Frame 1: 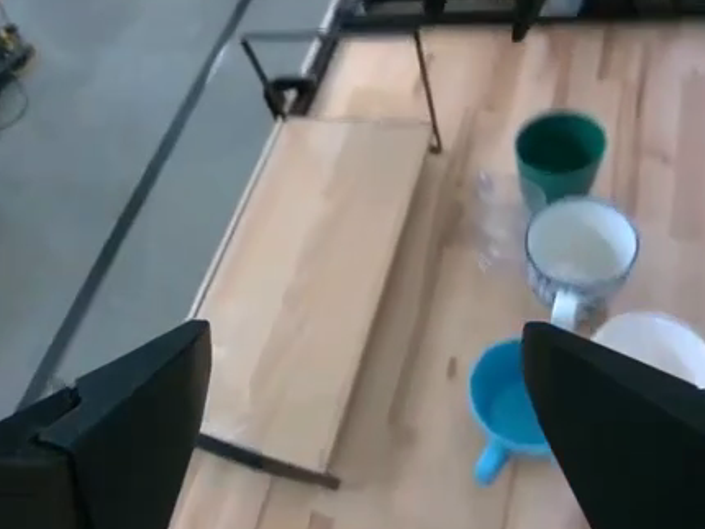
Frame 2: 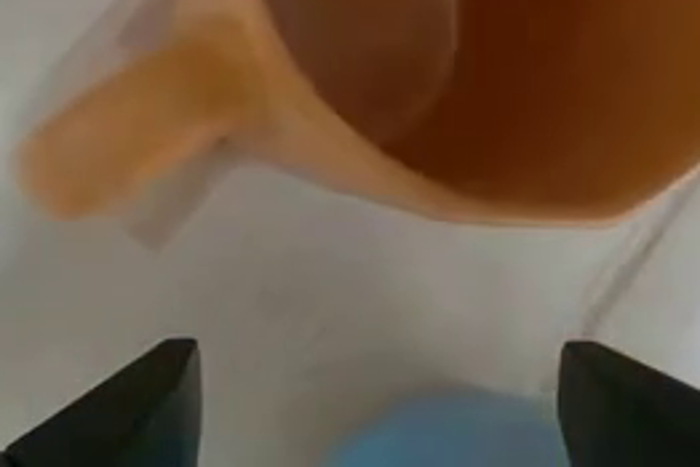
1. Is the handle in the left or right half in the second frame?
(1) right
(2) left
2
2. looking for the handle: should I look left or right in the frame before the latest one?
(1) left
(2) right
2
